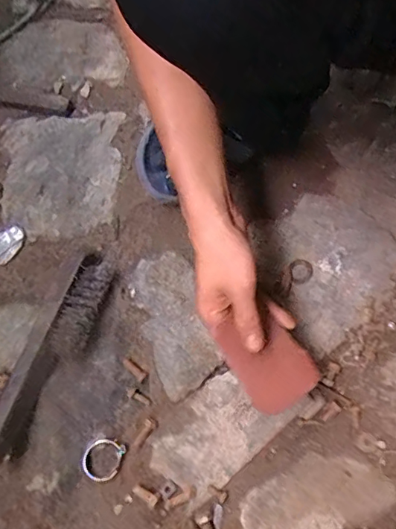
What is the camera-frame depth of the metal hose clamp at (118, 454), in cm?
49.9
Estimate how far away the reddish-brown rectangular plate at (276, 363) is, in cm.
44.6
